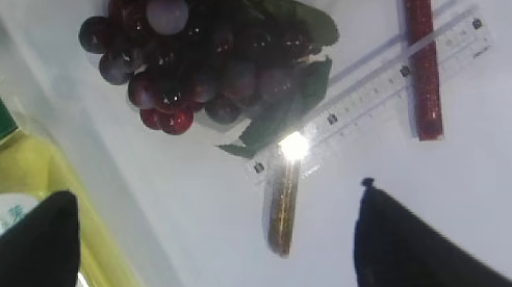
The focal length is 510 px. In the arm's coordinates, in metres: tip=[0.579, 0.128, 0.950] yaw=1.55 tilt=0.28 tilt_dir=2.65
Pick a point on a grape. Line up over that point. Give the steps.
Grape: pixel (198, 16)
Spot straight below the gripper: (179, 124)
Error right in the image: about 0.008 m
Error up in the image: about 0.053 m
Image right, in the arm's axes = (cos(yaw), sin(yaw)) = (cos(1.55), sin(1.55)) = (0.021, 1.000)
Image up, in the arm's axes = (-sin(yaw), cos(yaw)) = (-1.000, 0.021)
Move = error right * image right + error up * image up = 0.008 * (0.021, 1.000) + 0.053 * (-1.000, 0.021) = (-0.053, 0.009) m
Target = tip + move = (0.579, 0.128) + (-0.053, 0.009) = (0.526, 0.137) m
Distance to move = sqrt((-0.053)^2 + 0.009^2) = 0.054 m
Already lined up (within 0.02 m)? 0.054 >= 0.02, so no
